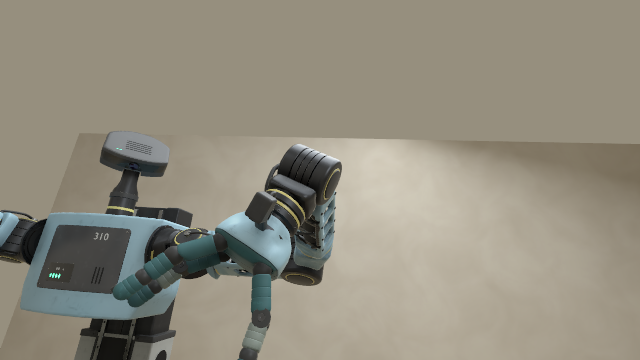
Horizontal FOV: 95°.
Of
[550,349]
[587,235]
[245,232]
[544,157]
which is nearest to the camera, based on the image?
[245,232]

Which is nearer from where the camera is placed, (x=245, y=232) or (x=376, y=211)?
(x=245, y=232)

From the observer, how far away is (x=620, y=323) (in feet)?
6.618

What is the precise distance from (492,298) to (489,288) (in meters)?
0.068

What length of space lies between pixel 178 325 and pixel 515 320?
8.128ft

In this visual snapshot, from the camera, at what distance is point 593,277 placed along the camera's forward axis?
6.962ft

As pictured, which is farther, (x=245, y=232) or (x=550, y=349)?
(x=550, y=349)

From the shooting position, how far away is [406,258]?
228.9 centimetres

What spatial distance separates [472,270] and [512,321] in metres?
0.404

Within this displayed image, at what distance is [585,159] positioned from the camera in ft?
7.868

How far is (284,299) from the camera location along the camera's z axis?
2.281 m

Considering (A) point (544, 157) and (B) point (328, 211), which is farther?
(A) point (544, 157)

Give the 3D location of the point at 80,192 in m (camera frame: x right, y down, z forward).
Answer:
(-2.227, 0.116, 2.763)

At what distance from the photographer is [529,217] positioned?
229.7cm

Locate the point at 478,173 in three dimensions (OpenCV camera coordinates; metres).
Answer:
(1.306, -0.054, 2.448)

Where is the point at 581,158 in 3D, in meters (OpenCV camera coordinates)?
(2.115, -0.174, 2.404)

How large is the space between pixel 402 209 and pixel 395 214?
7.1cm

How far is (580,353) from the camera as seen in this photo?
78.16 inches

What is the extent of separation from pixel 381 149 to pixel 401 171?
261mm

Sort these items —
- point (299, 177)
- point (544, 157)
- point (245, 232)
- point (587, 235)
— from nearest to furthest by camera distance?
point (245, 232), point (299, 177), point (587, 235), point (544, 157)

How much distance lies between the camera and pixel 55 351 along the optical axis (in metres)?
2.325

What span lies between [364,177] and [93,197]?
97.51 inches

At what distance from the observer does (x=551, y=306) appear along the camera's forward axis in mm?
2090
